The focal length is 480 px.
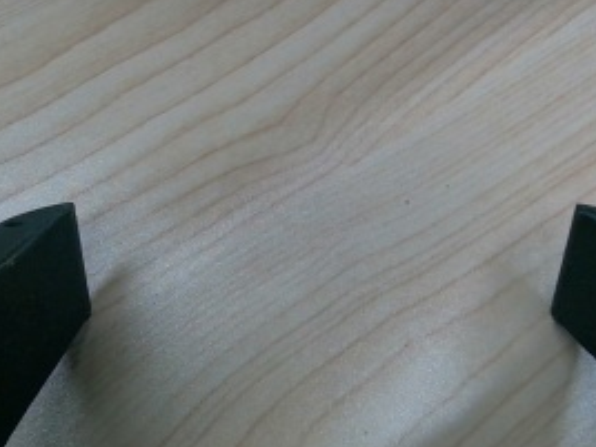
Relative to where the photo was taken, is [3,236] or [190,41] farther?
[190,41]

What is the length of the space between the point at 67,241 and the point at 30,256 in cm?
1.1

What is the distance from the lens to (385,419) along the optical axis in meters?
0.112

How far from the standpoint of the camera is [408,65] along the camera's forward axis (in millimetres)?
152

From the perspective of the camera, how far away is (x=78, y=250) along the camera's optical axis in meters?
0.088

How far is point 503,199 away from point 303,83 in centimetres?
6.7

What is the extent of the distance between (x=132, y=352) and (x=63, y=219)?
0.046 meters

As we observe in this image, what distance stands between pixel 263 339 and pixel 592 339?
69 millimetres

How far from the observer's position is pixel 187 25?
0.508 ft

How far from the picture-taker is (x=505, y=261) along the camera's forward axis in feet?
0.421

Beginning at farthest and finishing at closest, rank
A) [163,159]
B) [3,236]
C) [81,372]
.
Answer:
[163,159] > [81,372] > [3,236]

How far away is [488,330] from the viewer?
12.1 cm

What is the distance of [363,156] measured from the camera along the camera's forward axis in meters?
0.139

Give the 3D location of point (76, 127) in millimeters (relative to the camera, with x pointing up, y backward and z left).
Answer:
(28, -138, 65)

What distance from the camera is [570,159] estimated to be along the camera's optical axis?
142 millimetres

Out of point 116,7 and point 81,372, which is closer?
point 81,372

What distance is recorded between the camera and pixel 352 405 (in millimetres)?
113

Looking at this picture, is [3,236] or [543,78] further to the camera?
[543,78]

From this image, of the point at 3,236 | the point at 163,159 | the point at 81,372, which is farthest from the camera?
the point at 163,159

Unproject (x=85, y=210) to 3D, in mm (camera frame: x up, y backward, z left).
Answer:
(4, -129, 58)

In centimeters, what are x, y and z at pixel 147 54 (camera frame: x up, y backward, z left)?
(5.3, -15.0, 4.7)

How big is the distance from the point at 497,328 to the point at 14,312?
0.106 m

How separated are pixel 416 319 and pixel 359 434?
31 millimetres
